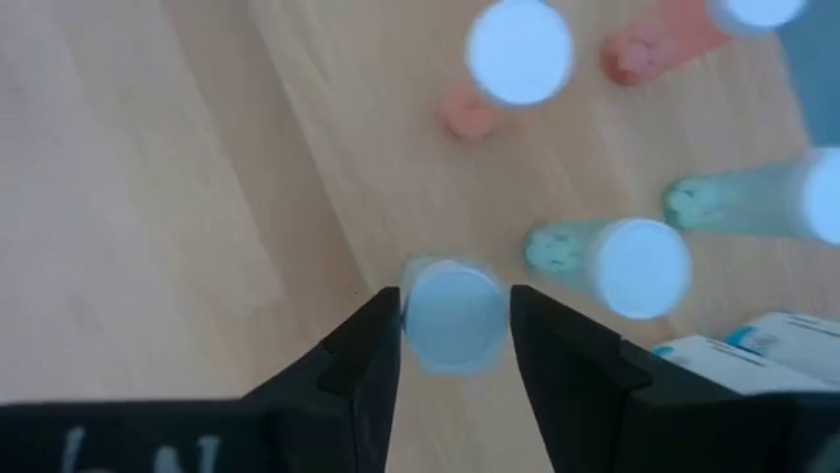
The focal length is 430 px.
- claw tip to the upright pale bottle distance: 0.2 inches.
